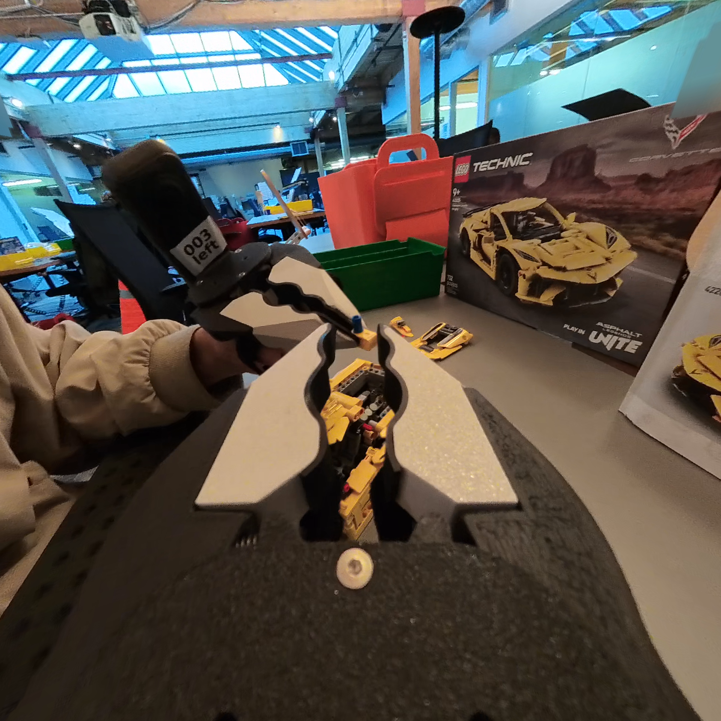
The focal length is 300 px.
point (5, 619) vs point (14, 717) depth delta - 15.4 cm
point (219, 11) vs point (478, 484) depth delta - 365.4 cm
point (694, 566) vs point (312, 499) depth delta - 11.7 cm
